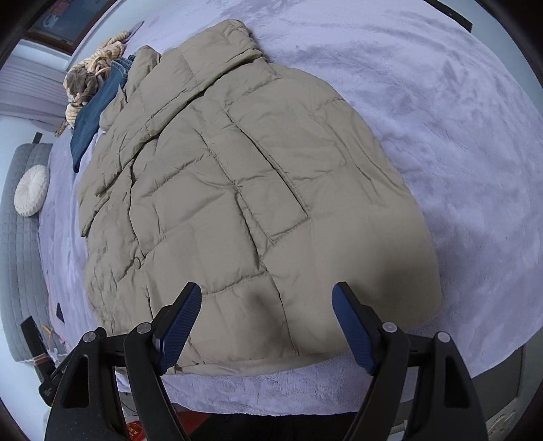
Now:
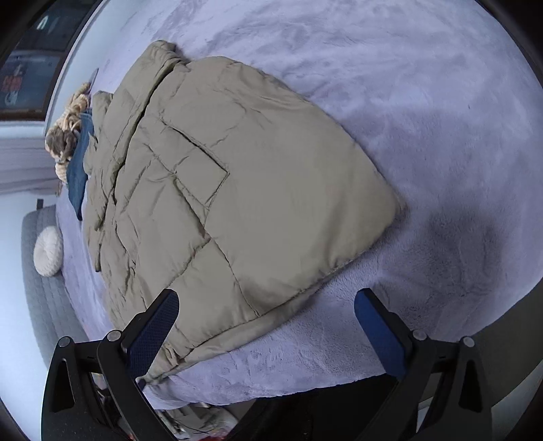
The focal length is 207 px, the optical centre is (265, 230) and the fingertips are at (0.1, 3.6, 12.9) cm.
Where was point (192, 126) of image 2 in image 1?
[272, 143]
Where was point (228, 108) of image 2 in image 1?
[325, 148]
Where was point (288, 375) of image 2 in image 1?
[299, 402]
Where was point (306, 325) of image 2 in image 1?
[330, 366]
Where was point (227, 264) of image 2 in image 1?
[280, 304]
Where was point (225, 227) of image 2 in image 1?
[291, 270]
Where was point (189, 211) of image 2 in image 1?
[247, 236]
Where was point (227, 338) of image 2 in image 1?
[250, 365]
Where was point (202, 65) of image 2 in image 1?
[298, 79]
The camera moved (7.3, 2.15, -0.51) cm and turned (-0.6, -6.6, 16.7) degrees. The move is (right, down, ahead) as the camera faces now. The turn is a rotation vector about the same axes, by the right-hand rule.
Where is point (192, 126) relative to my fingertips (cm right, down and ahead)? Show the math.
Same point in image 1: (272, 143)
Lens distortion: too large to triangulate
Depth by eye ≈ 16.6 cm
Right of the camera ≈ -6.8 cm
Down from the camera ≈ -9.7 cm
From the fingertips = (right, down, depth) - fingertips = (-6.8, -9.7, 16.6) - (0.1, 3.6, 12.9) = (-6.9, -13.3, 3.7) cm
Is that point where the fingertips would close? no
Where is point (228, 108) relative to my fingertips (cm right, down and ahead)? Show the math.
Same point in image 1: (325, 148)
Lens distortion: too large to triangulate
Depth by eye ≈ 14.4 cm
Right of the camera ≈ -3.0 cm
Down from the camera ≈ -9.8 cm
From the fingertips = (right, down, depth) - fingertips = (-3.0, -9.8, 14.4) - (0.1, 3.6, 12.9) = (-3.1, -13.4, 1.5) cm
Is that point where the fingertips would close? no
